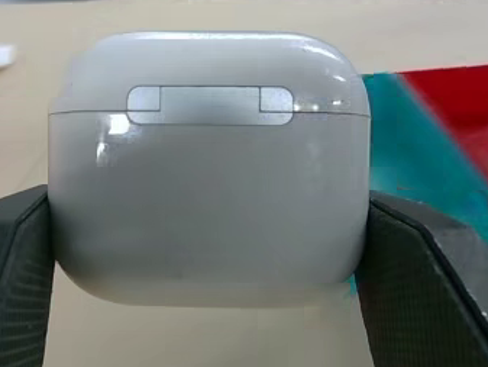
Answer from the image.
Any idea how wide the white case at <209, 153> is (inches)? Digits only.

2.0

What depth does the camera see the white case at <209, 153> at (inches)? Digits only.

3.4

